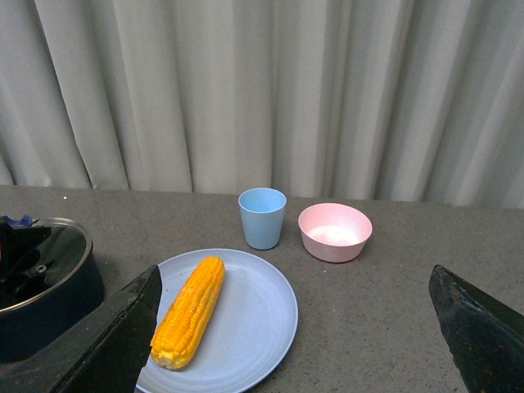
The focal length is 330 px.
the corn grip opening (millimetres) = 46
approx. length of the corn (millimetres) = 157
